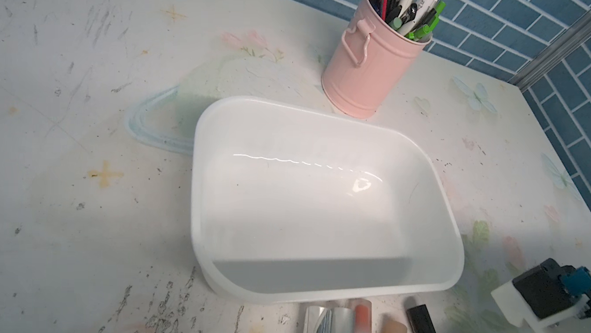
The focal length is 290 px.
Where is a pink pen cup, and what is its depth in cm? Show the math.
Location: (376, 54)
Endpoints: (331, 101), (389, 26)
Size in pixels = √((389 - 331)² + (101 - 26)²) = 95 px
Real size ≈ 11.4 cm
Depth = focal length · real size / size in pixels = 290 · 11.4 / 95 = 34.8 cm
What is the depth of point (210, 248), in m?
0.247
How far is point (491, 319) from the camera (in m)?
0.353
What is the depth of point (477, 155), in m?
0.511
